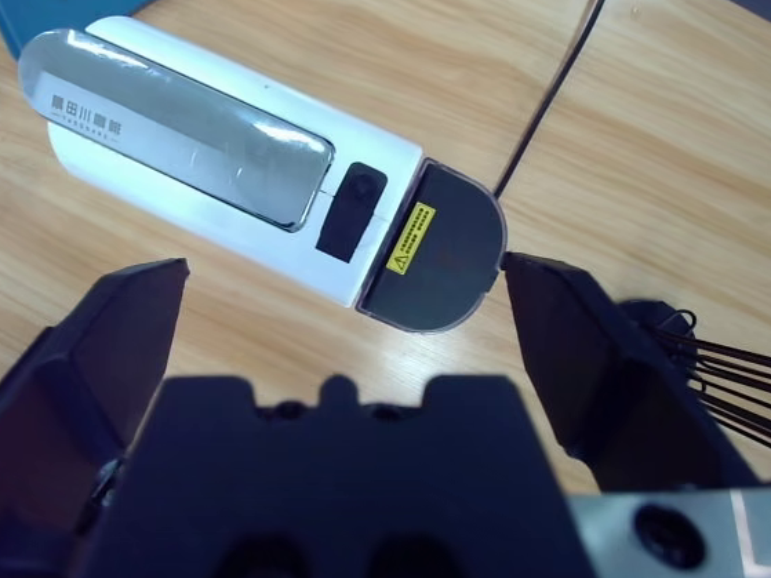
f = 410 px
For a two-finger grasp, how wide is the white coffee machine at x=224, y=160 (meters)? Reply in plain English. The white coffee machine at x=224, y=160 is roughly 0.093 m across.
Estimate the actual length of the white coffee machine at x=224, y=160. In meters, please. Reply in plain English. End to end, the white coffee machine at x=224, y=160 spans about 0.289 m.
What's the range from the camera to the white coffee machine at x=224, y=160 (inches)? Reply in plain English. The camera sees the white coffee machine at x=224, y=160 at a depth of 8.1 in.
